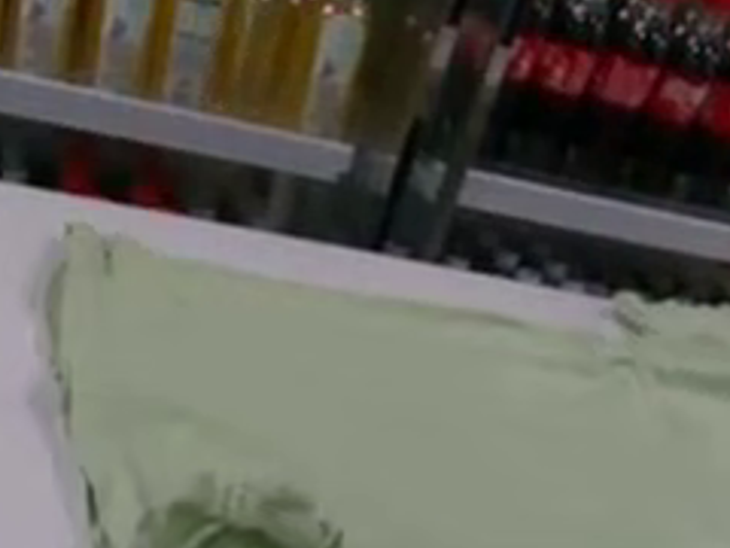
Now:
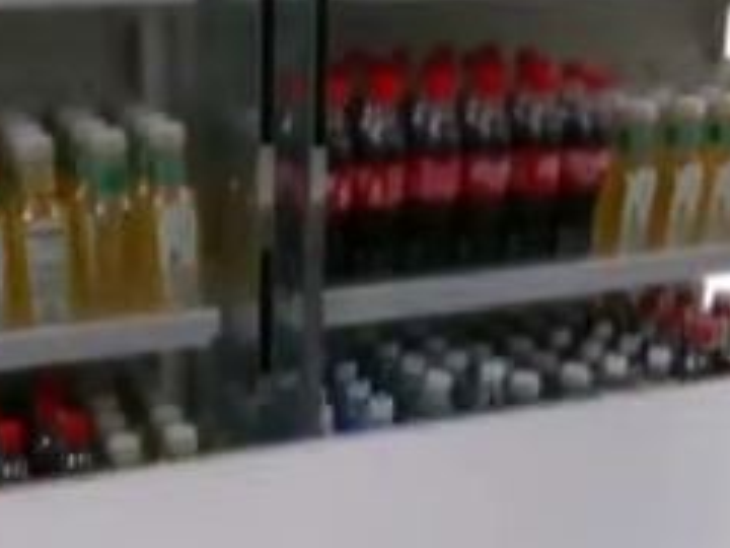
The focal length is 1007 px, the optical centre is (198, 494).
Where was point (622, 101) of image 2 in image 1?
out of view
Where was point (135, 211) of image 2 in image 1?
[301, 10]
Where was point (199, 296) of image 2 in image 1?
[339, 127]
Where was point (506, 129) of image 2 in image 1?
[715, 54]
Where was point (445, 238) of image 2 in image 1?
[611, 154]
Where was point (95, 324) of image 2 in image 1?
[224, 120]
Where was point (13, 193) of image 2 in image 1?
out of view
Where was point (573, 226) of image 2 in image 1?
out of view
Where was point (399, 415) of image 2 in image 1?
hidden
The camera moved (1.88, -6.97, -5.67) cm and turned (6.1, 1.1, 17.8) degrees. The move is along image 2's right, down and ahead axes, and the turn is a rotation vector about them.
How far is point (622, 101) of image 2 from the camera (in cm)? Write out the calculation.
Match in image 1: out of view, so can't triangulate
Depth by eye ≈ 127.2 cm
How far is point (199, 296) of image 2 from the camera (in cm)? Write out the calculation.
Match in image 1: (339, 127)
Lens distortion: small
Corrected for the turn = (339, 127) rotated by (-6.1, -1.1, -17.8) degrees = (217, 222)
Parallax in y = 222 - 296 = -74 px
Pixels from centre = 222 - 494 = -272 px
Depth = (focal length · move down - pixels from centre · move ahead) / parallax = (1007 · (-6.97) - (-272) · (-5.67)) / (-74) = (-7018.79 - 1542.24) / (-74) = -8561.03 / (-74) = 115.7 cm
